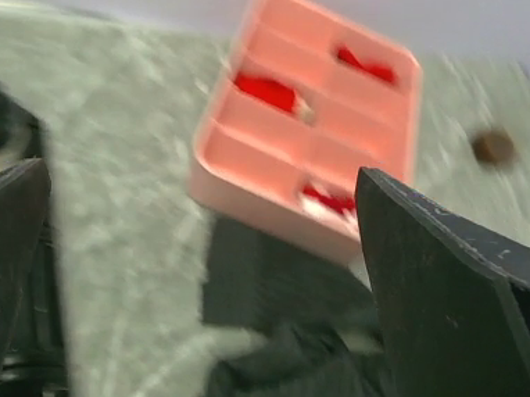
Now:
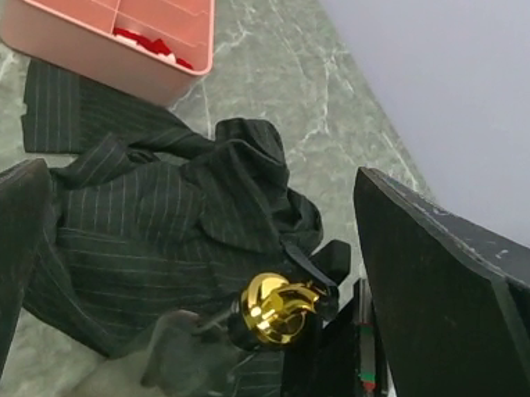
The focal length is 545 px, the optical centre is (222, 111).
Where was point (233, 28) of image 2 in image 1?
[436, 158]
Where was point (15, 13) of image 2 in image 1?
[202, 178]
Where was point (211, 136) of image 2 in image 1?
hidden
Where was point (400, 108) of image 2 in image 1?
out of view
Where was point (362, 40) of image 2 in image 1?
out of view
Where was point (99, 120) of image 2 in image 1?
[278, 289]
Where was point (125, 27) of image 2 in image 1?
[310, 183]
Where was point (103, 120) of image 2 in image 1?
[282, 289]
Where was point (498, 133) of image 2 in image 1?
out of view
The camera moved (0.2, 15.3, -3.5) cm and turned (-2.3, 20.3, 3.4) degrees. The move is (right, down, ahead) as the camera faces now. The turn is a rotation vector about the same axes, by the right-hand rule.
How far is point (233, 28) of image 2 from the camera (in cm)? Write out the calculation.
Match in image 1: (436, 158)
Lens distortion: small
Corrected for the turn = (436, 158) rotated by (2.3, -20.3, -3.4) degrees = (234, 127)
Shift in y = 127 - 28 = 99 px
Pixels from centre = 127 - 111 = 16 px
Depth = (focal length * move down - pixels from centre * move ahead) / shift = (545 * 15.3 - 16 * (-3.5)) / 99 = (8338.5 - (-56)) / 99 = 8394.5 / 99 = 84.8 cm
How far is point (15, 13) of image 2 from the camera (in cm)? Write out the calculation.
Match in image 1: (202, 178)
Lens distortion: small
Corrected for the turn = (202, 178) rotated by (2.3, -20.3, -3.4) degrees = (2, 167)
Shift in y = 167 - 13 = 154 px
Pixels from centre = 167 - 111 = 56 px
Depth = (focal length * move down - pixels from centre * move ahead) / shift = (545 * 15.3 - 56 * (-3.5)) / 154 = (8338.5 - (-196)) / 154 = 8534.5 / 154 = 55.4 cm
